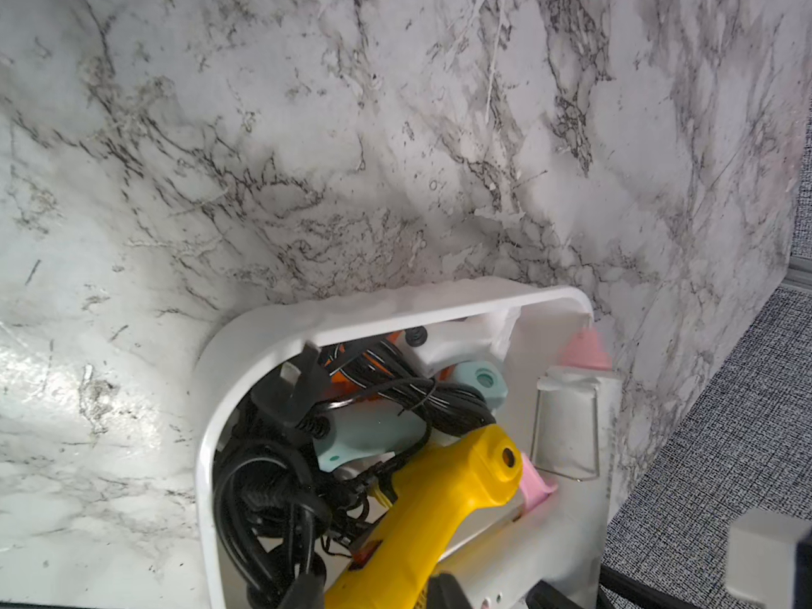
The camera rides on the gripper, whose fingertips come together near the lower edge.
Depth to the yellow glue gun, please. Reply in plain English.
Estimated at 0.173 meters.
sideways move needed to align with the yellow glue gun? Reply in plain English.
It's 0.039 meters right.
